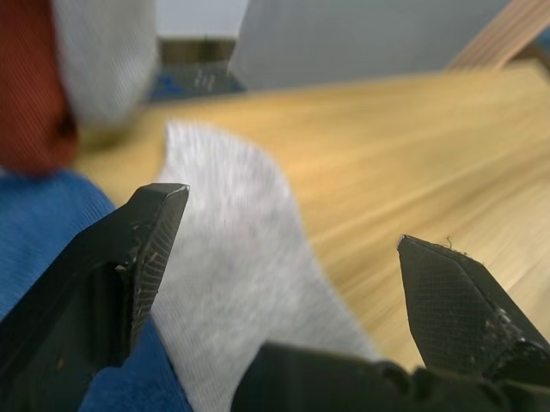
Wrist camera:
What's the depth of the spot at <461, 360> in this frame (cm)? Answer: Roughly 7.4 centimeters
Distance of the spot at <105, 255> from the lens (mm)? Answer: Roughly 64 millimeters
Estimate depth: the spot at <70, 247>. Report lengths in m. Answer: Roughly 0.066 meters
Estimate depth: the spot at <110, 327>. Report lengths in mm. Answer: Roughly 68 millimeters
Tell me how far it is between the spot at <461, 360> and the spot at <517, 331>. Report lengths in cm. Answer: Roughly 1.6 centimeters
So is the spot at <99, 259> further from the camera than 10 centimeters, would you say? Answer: Nope
